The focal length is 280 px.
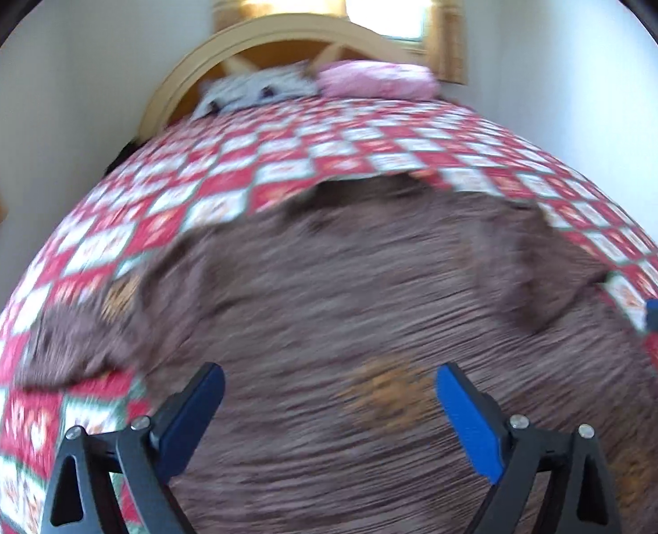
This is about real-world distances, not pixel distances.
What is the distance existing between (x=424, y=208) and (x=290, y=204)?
0.154 metres

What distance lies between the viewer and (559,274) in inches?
7.78

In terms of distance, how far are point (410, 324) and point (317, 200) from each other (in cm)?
18.0

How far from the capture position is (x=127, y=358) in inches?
6.47

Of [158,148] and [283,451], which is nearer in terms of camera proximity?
[283,451]

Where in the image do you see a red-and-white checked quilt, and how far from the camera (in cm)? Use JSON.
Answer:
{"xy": [293, 163], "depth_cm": 42.7}

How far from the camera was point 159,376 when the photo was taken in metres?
0.159

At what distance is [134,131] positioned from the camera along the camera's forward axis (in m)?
1.240

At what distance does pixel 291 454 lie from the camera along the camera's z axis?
125 millimetres

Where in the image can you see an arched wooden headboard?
(257,34)

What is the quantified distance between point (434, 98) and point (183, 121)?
124.3 cm

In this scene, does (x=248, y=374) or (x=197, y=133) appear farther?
(x=197, y=133)

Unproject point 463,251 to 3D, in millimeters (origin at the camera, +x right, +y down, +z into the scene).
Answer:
(129, -17, 241)

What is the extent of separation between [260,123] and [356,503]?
879mm

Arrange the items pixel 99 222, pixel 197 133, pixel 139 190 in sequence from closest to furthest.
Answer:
pixel 99 222 → pixel 139 190 → pixel 197 133

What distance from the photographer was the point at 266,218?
292mm

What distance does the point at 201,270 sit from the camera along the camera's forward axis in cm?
23.2

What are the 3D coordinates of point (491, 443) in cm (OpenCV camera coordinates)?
(4.6, 4.8, 5.4)

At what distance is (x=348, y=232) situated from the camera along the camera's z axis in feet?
0.900
